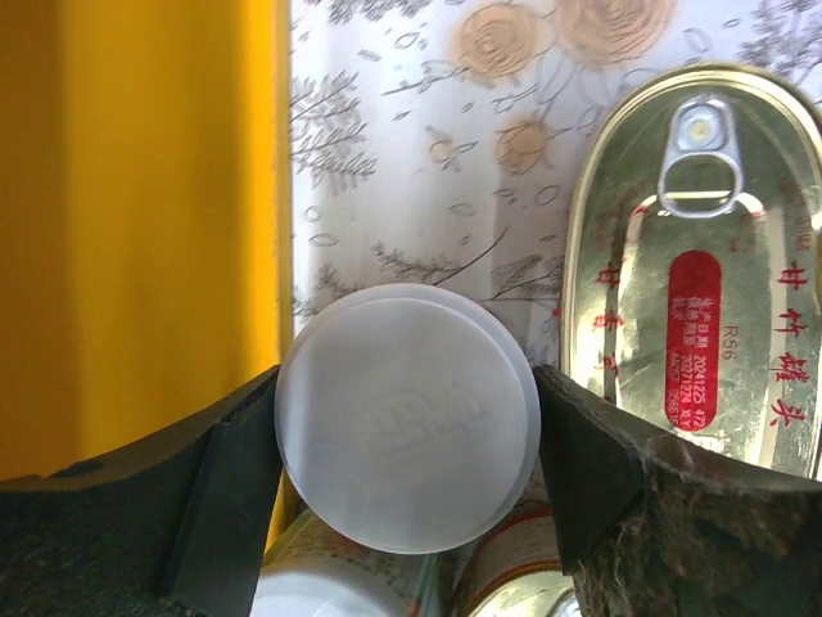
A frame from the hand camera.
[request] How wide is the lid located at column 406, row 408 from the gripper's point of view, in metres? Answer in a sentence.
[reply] The lid located at column 406, row 408 is roughly 0.062 metres across.
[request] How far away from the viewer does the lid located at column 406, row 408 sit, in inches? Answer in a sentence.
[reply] From the viewpoint of this photo, the lid located at column 406, row 408 is 4.5 inches away.
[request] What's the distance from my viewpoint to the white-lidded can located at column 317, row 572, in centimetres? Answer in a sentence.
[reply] The distance from the camera to the white-lidded can located at column 317, row 572 is 13.3 centimetres.
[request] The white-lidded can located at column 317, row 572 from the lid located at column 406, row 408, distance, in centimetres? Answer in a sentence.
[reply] The straight-line distance between the white-lidded can located at column 317, row 572 and the lid located at column 406, row 408 is 5.6 centimetres.
